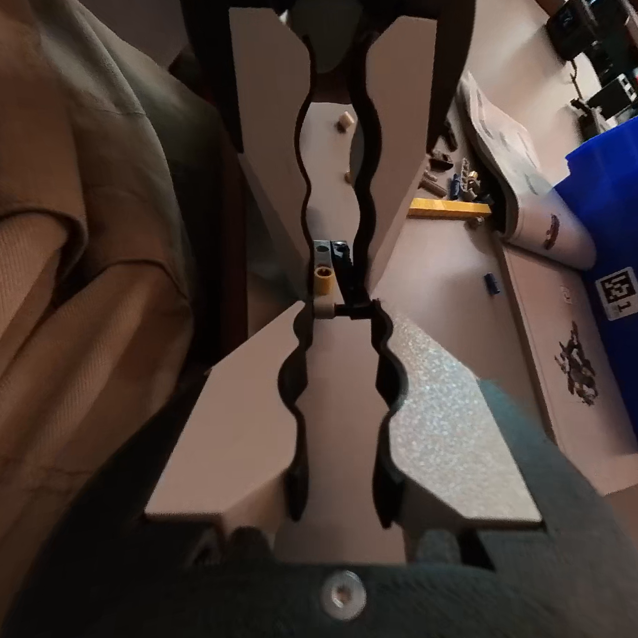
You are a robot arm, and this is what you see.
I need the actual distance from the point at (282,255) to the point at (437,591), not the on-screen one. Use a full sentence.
The distance of the point at (282,255) from the point at (437,591) is about 12.8 centimeters.
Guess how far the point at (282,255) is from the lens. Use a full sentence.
The depth of the point at (282,255) is 15.5 centimeters.
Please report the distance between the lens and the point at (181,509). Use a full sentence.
In this image, the depth of the point at (181,509) is roughly 6.5 centimeters.
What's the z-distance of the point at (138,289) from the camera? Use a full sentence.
The range from the camera to the point at (138,289) is 14.4 centimeters.
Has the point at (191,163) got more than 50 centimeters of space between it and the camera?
nope
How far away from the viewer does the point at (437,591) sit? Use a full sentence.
The point at (437,591) is at a depth of 4.8 centimeters.
